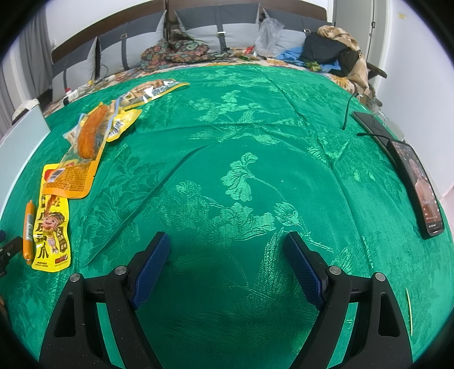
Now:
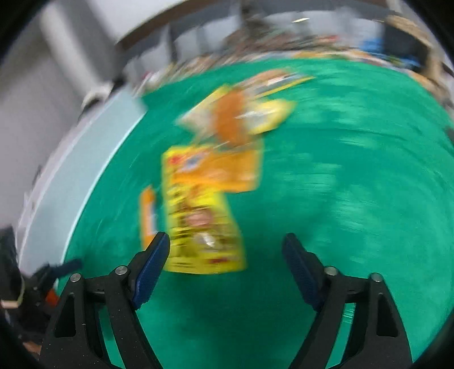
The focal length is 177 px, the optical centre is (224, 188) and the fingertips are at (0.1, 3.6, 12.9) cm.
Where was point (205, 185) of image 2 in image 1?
[58, 195]
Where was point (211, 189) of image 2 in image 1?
[61, 198]
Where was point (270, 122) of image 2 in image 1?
[117, 131]
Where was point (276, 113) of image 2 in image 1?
[125, 122]
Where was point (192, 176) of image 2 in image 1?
[52, 187]
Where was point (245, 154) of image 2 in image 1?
[90, 164]
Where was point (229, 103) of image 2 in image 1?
[92, 118]
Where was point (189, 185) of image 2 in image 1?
[49, 196]
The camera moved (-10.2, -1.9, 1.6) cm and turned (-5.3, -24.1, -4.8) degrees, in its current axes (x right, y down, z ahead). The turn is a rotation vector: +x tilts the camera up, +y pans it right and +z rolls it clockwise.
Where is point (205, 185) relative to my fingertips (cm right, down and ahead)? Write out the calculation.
In image 1: (58, 195)
Lens distortion: too large to triangulate
Depth ~ 19.0 cm
Right of the camera = (x - centre x) * depth / focal length = (205 - 224) * 19.0 / 177 = -2.0 cm
Down from the camera = (y - centre y) * depth / focal length = (185 - 188) * 19.0 / 177 = -0.3 cm
From the fingertips = (right, down, depth) - fingertips = (-2.0, -0.3, 19.0) - (0.1, 3.6, 12.9) = (-2.1, -3.9, 6.1) cm
Between the fingers? no
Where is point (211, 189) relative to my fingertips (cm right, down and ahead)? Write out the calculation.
In image 1: (61, 198)
Lens distortion: too large to triangulate
Depth ~ 18.9 cm
Right of the camera = (x - centre x) * depth / focal length = (211 - 224) * 18.9 / 177 = -1.4 cm
Down from the camera = (y - centre y) * depth / focal length = (189 - 188) * 18.9 / 177 = 0.1 cm
From the fingertips = (right, down, depth) - fingertips = (-1.4, 0.1, 18.9) - (0.1, 3.6, 12.9) = (-1.5, -3.5, 6.0) cm
Between the fingers? no
